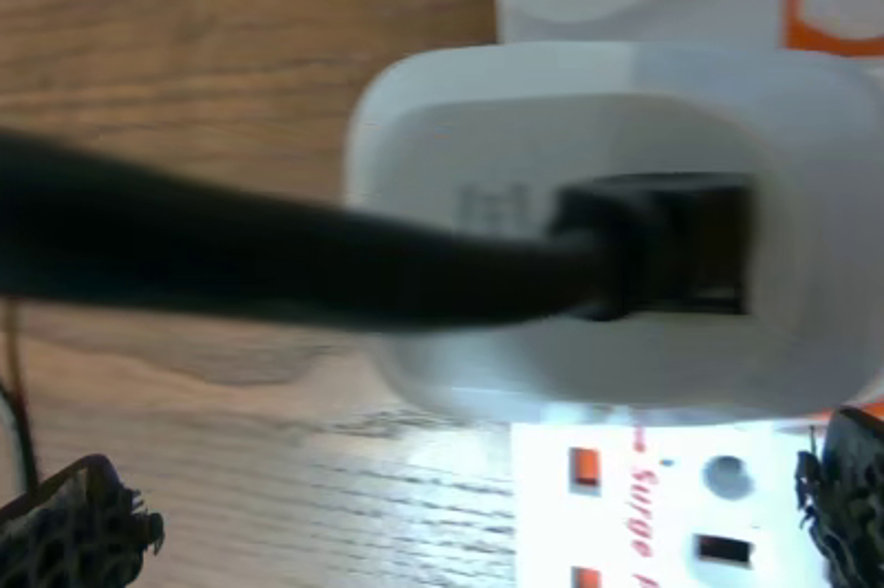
For the fingers to point right at the white adapter located at (492, 124), the wrist-cam view says move up.
To line the gripper up with the white adapter located at (492, 124), it needs to move 0.006 meters to the right.
The forward distance from the fingertips along the approach axis to the white adapter located at (492, 124) is 0.012 meters.
